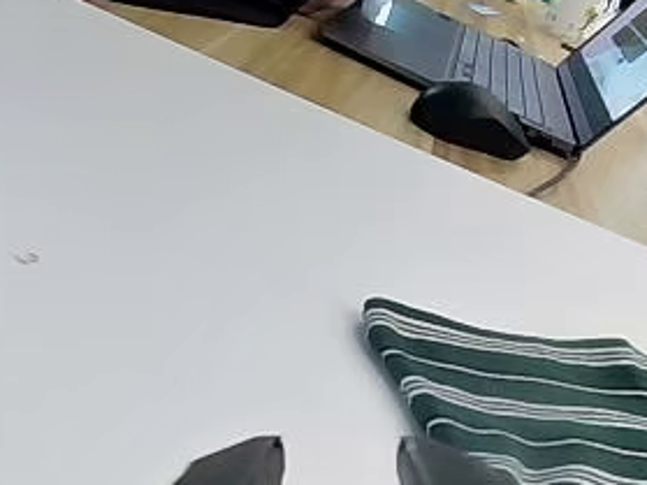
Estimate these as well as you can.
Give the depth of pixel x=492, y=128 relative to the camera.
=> Its depth is about 54.1 centimetres.
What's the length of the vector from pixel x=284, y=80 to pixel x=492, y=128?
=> Best guess: 15.5 centimetres.
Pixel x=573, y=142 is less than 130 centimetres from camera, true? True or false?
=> True
